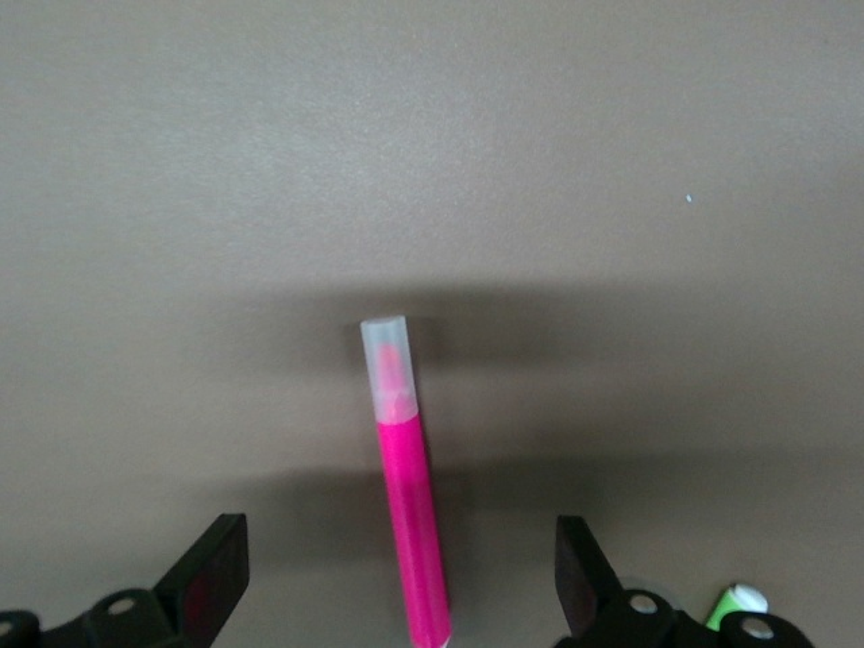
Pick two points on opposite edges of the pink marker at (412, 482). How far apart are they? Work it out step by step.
True span ~ 1.6 cm
Edges: (386, 487), (430, 480)
Apparent span = sqrt((430 - 386)**2 + (487 - 480)**2) = 45 px
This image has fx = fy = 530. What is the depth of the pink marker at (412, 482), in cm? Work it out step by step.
Distance from the camera = focal length * true span / apparent span = 530 * 1.6 / 45 = 18.8 cm
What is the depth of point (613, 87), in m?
0.174
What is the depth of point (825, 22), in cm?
17.2
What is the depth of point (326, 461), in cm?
19.6
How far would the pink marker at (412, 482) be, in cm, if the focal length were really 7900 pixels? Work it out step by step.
Distance from the camera = focal length * true span / apparent span = 7900 * 1.6 / 45 = 280.9 cm
